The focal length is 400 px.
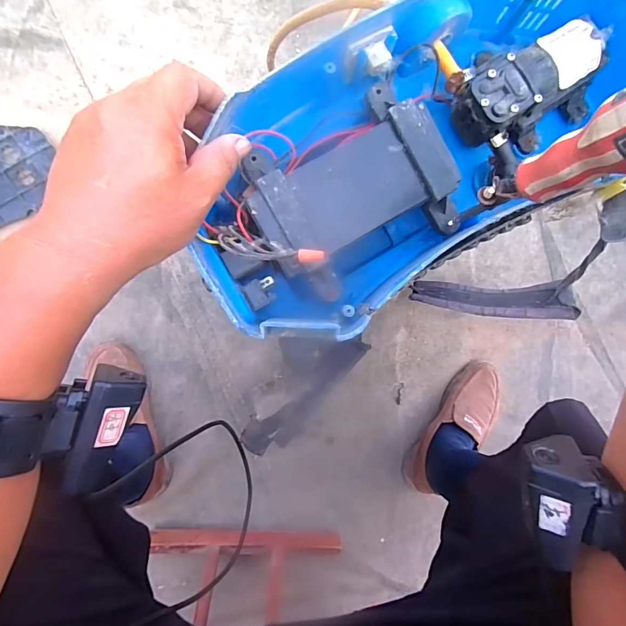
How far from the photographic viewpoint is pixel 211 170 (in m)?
0.241

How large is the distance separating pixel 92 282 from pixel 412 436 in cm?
64.4

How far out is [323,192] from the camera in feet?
0.917

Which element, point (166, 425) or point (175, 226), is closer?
point (175, 226)

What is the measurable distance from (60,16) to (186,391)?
669 millimetres

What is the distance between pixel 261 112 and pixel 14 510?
289 millimetres

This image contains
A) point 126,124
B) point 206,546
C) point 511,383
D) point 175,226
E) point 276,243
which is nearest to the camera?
point 126,124

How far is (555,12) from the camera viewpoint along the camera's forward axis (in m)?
0.303

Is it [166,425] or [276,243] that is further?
[166,425]

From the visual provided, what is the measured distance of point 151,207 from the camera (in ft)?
0.697

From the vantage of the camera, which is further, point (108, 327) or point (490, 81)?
point (108, 327)

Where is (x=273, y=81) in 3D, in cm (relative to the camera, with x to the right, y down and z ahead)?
(-2.7, -16.4, 27.5)

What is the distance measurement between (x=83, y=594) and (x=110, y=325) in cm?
44.8

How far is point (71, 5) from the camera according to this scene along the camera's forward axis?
2.216ft

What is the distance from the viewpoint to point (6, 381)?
195 mm

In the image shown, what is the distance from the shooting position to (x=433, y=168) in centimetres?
27.7

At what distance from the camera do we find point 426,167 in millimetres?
276

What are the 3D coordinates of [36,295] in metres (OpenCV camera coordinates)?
(-0.128, -0.009, 0.194)

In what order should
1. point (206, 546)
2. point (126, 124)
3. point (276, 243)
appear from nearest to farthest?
point (126, 124), point (276, 243), point (206, 546)

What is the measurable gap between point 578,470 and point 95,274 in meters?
0.265

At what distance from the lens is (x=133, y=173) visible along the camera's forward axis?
205mm

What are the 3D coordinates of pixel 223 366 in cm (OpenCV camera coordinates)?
(-15.1, 9.0, 70.1)

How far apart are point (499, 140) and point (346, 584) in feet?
2.348
